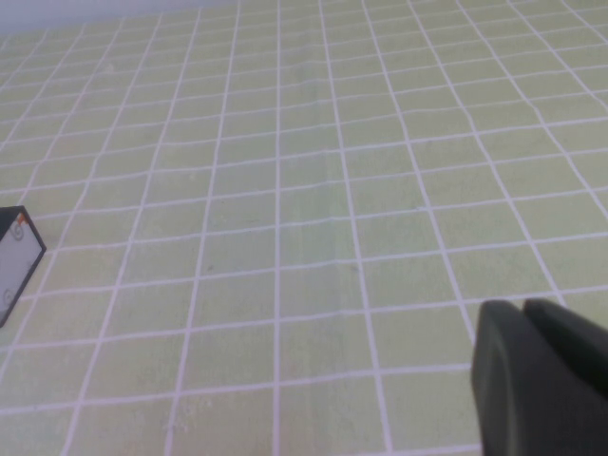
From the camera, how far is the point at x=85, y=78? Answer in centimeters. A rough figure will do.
62 cm
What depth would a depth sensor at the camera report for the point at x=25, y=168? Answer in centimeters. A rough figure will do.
48 cm
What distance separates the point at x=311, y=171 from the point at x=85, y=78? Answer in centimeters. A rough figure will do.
33 cm
